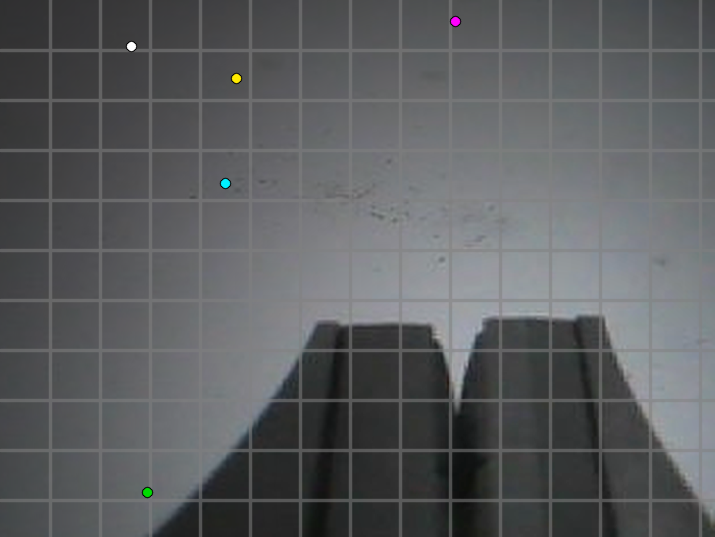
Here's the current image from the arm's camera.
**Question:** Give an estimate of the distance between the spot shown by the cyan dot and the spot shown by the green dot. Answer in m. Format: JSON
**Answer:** {"result_m": 0.69}

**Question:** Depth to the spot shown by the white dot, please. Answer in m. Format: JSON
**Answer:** {"result_m": 2.39}

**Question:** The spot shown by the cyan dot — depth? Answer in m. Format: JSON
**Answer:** {"result_m": 1.91}

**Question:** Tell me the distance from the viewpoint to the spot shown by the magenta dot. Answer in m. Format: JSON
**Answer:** {"result_m": 2.48}

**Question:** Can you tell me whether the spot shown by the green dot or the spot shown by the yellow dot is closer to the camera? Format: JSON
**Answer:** {"result": "spot shown by the green dot"}

